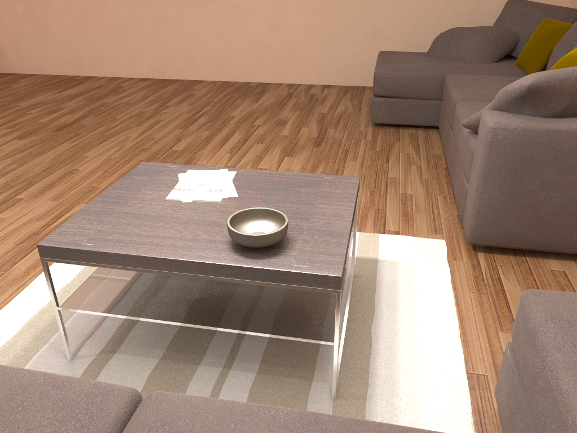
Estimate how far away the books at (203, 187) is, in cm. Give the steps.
Edges: (176, 185), (233, 183)
Real size ≈ 26.3 cm
Size in the image = √((233 − 176)² + (185 − 183)²) = 57 px
Focal length ≈ 500 px
Depth = focal length × real size / size in the image = 500 × 26.3 / 57 = 230.7 cm
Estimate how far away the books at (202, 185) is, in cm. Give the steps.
Edges: (166, 197), (237, 195)
Real size ≈ 32.6 cm
Size in the image = √((237 − 166)² + (197 − 195)²) = 71 px
Depth = focal length × real size / size in the image = 500 × 32.6 / 71 = 229.6 cm
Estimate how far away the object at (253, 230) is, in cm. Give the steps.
Edges: (227, 227), (288, 227)
Real size ≈ 22.0 cm
Size in the image = 288 − 227 = 61 px
Depth = focal length × real size / size in the image = 500 × 22.0 / 61 = 180.3 cm
